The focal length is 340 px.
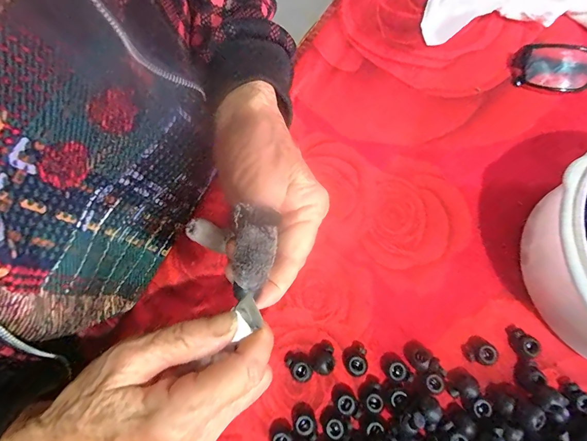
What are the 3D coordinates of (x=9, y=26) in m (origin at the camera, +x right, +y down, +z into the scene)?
(-0.109, -0.074, 0.131)

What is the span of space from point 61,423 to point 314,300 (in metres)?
0.163

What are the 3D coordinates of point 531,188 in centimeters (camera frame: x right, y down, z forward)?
(19.4, -2.6, 27.8)

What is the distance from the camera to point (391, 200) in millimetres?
281

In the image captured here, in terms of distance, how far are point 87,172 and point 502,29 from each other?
0.374 m

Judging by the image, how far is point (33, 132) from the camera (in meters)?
0.155

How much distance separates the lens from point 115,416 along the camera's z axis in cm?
15.7

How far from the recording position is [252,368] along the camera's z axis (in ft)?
0.576

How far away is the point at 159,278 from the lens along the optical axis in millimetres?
258

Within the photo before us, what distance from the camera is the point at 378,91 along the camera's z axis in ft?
1.018

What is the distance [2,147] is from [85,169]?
4.0 cm

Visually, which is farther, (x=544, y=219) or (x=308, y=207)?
(x=544, y=219)

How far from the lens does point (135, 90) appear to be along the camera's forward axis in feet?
0.589

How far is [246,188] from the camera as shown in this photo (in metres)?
0.199

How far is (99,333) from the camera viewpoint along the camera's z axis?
0.859 ft

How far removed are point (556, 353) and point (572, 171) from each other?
12.9cm

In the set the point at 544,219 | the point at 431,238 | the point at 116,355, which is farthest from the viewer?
the point at 431,238

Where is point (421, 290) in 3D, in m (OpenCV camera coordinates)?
(0.098, 0.054, 0.261)

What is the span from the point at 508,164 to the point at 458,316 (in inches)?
5.31

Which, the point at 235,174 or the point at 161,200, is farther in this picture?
the point at 161,200

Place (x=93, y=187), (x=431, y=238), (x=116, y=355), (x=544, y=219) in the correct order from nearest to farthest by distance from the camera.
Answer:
(x=116, y=355)
(x=93, y=187)
(x=544, y=219)
(x=431, y=238)

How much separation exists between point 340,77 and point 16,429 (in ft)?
1.090

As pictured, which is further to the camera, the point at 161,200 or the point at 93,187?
the point at 161,200
